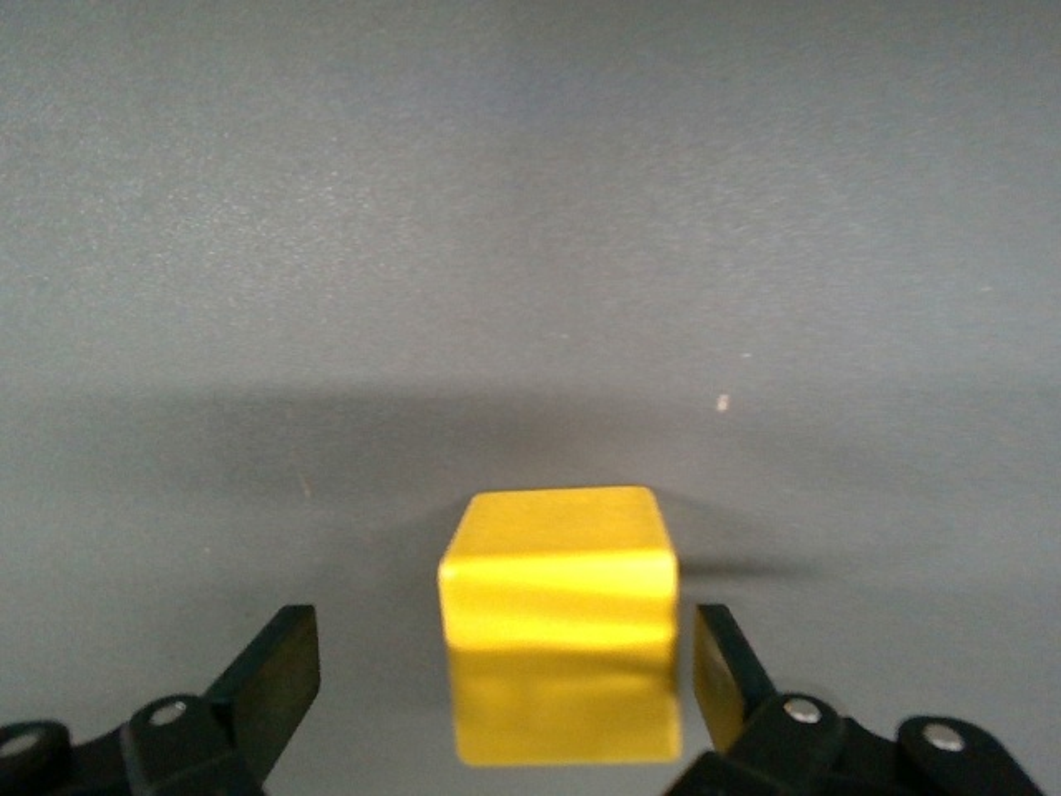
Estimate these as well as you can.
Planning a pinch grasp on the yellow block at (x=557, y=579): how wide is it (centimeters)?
approx. 4.7 centimetres
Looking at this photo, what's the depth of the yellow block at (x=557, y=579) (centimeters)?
approx. 12.9 centimetres
